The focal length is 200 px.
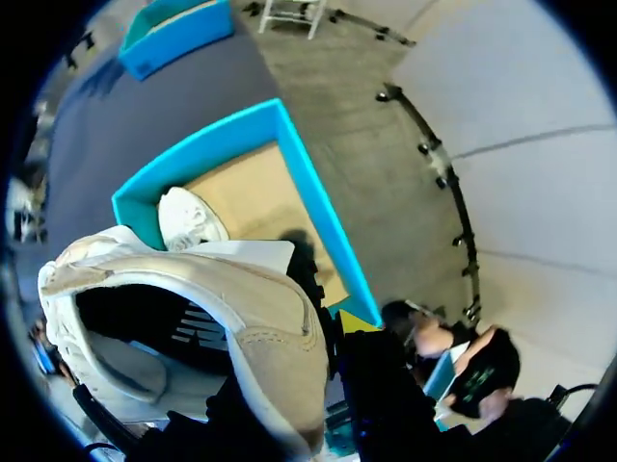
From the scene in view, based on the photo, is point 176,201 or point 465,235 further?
point 465,235

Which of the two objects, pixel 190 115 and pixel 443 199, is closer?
pixel 190 115

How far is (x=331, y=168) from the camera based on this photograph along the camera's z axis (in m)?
1.202

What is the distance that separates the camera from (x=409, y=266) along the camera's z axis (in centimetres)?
137.2

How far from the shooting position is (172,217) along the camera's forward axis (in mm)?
278

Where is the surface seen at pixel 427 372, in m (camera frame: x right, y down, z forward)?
(0.554, 0.716, 0.781)

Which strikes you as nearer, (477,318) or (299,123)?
(299,123)

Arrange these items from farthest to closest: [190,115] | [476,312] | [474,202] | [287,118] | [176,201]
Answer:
[476,312], [474,202], [190,115], [176,201], [287,118]

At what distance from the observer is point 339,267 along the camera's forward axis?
36.2 cm

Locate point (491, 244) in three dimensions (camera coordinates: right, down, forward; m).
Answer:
(1.364, 0.066, 1.217)

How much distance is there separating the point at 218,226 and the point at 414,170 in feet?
4.566

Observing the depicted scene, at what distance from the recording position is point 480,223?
125.9 centimetres

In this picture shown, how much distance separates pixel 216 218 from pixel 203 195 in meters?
0.063

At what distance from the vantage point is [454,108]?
921mm

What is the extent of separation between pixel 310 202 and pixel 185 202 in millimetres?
217

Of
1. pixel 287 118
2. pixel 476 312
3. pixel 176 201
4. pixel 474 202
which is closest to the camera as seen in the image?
pixel 287 118

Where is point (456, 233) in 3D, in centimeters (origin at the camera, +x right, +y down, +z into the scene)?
(114.7, -2.9, 146.2)

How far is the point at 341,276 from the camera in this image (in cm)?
38.7

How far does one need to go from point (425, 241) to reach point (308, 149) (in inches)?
41.63

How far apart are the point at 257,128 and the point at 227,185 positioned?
12.8 cm

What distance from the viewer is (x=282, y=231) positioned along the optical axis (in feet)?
1.240

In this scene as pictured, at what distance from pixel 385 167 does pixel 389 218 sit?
0.349 m

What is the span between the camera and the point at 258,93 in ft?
1.141
